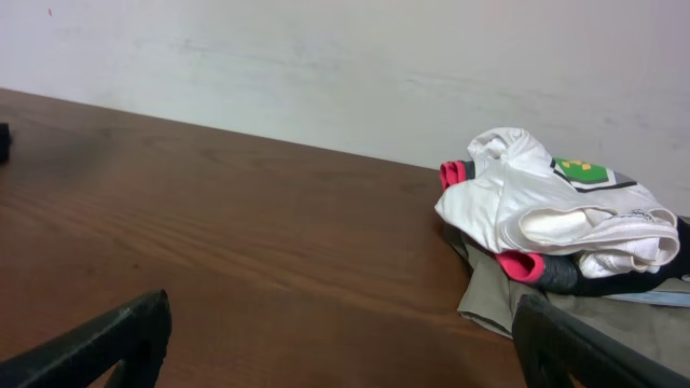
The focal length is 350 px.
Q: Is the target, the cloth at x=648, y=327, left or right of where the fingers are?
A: Right, as far as I can tell.
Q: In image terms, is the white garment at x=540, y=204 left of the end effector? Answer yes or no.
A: No
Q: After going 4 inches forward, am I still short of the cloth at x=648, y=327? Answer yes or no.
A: Yes
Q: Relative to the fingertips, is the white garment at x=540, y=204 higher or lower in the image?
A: In the image, the white garment at x=540, y=204 appears higher than the fingertips.
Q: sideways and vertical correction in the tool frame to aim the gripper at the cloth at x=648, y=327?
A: To line the gripper up with the cloth at x=648, y=327 in its own frame, it should move 26.2 centimetres to the right and 15.7 centimetres down.
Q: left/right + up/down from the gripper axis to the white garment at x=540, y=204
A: It's 19.3 centimetres to the right and 8.1 centimetres down.
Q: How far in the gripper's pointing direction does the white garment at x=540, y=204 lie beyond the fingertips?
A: That'd be 23.5 centimetres.
